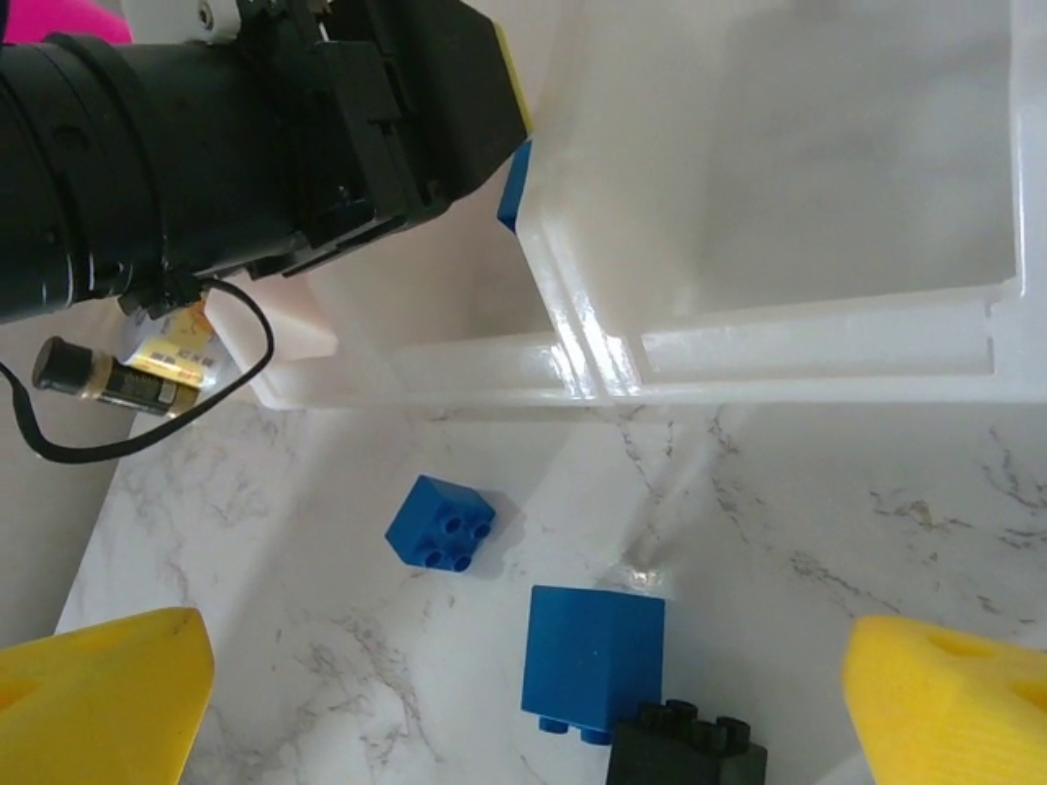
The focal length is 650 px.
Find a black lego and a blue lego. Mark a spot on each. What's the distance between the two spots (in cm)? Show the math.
Black lego: at (687, 758), depth ~ 16.2 cm
Blue lego: at (442, 525), depth ~ 25.1 cm
Gap in the image plane ~ 8.4 cm
Depth gap = 25.1 - 16.2 = 8.9 cm
Total distance = sqrt(gap in the image plane**2 + depth gap**2) = sqrt(8.4**2 + 8.9**2) = 12.2 cm
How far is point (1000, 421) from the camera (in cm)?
16.7
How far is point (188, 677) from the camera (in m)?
0.089
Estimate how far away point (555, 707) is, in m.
0.191
